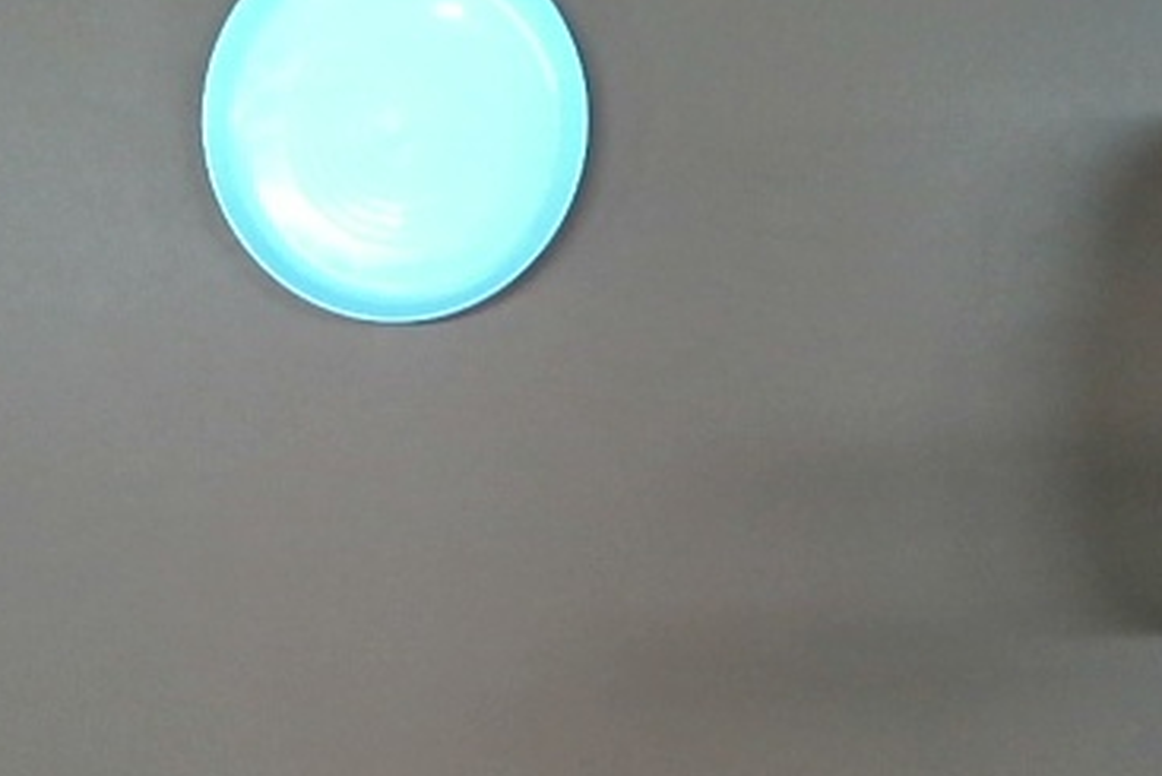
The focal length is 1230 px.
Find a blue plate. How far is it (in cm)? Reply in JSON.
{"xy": [394, 96], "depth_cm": 59.1}
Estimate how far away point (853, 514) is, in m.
0.627
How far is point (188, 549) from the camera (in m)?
0.647
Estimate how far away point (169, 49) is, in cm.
59.8
